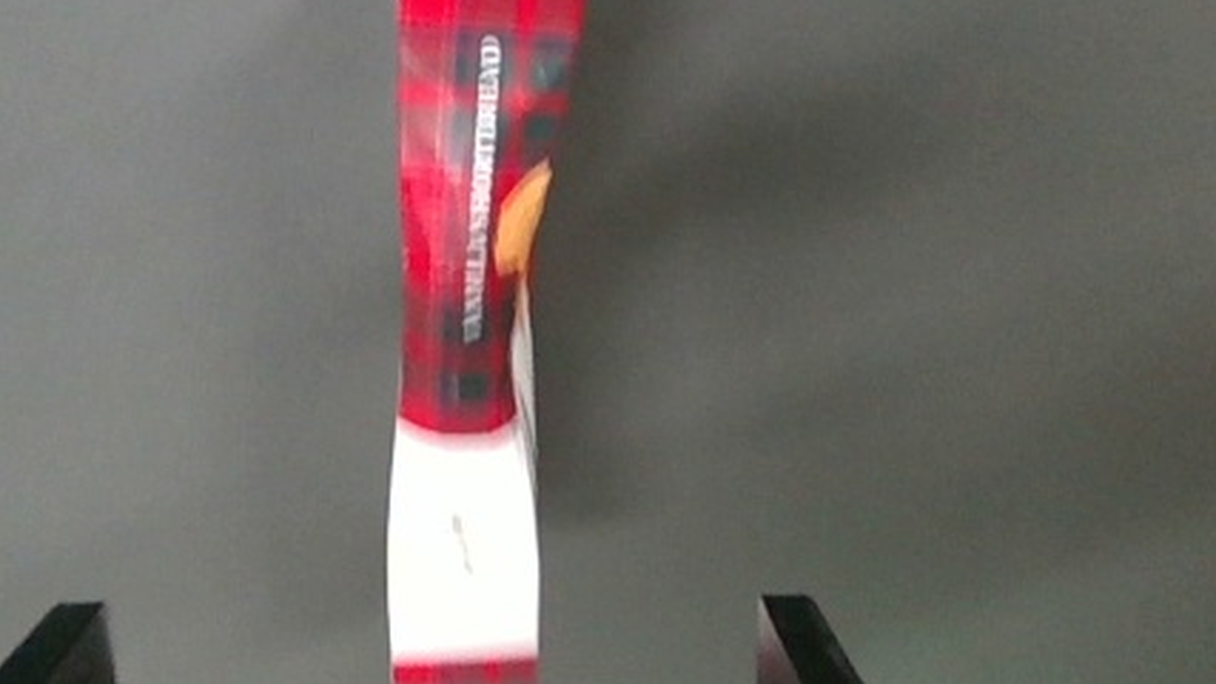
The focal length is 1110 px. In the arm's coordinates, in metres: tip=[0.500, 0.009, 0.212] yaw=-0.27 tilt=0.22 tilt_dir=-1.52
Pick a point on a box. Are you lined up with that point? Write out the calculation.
Box: at (479, 269)
Going straight down, the gripper lands at: (423, 313)
Error right in the picture ~ 0.013 m
Error up in the picture ~ 0.012 m
Picture right, in the arm's axes = (cos(yaw), sin(yaw)) = (cos(-0.27), sin(-0.27)) = (0.964, -0.267)
Picture up, in the arm's axes = (-sin(yaw), cos(yaw)) = (0.267, 0.964)
Move = error right * picture right + error up * picture up = 0.013 * (0.964, -0.267) + 0.012 * (0.267, 0.964) = (0.016, 0.008) m
Target = tip + move = (0.500, 0.009) + (0.016, 0.008) = (0.516, 0.017) m
Length of the move = sqrt(0.016**2 + 0.008**2) = 0.018 m
Lined up (within 0.02 m)? 0.018 < 0.02, so yes
